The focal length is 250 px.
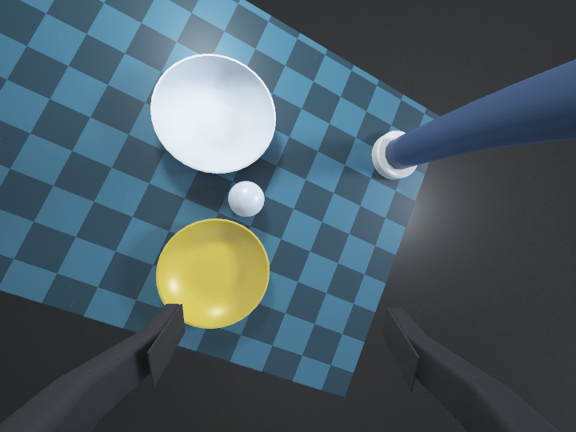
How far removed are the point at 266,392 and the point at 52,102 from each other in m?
1.33

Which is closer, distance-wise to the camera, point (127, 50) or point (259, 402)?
point (127, 50)

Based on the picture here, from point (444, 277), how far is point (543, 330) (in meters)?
0.82

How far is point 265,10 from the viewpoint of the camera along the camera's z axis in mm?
1244

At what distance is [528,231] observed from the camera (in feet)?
5.10

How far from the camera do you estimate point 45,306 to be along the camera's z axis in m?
1.01

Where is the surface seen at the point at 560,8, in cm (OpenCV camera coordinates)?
(184.3, -140.5, 167.1)

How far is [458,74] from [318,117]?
1.56 metres

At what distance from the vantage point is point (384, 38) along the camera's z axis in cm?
138.2

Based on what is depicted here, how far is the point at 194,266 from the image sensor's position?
0.40m

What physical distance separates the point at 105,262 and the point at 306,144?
1.235 feet

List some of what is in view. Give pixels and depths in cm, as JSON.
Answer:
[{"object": "bowl", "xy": [213, 273], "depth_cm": 40.2}, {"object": "ball", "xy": [246, 198], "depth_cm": 36.4}]

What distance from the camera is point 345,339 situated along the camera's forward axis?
0.45m

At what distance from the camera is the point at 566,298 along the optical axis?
5.263 feet

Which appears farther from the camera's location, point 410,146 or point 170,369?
point 170,369

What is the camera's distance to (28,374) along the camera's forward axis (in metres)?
1.00

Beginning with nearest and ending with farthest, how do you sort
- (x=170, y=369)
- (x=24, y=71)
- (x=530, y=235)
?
(x=24, y=71), (x=170, y=369), (x=530, y=235)

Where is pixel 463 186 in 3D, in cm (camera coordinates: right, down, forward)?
(104.1, -17.3, 146.3)
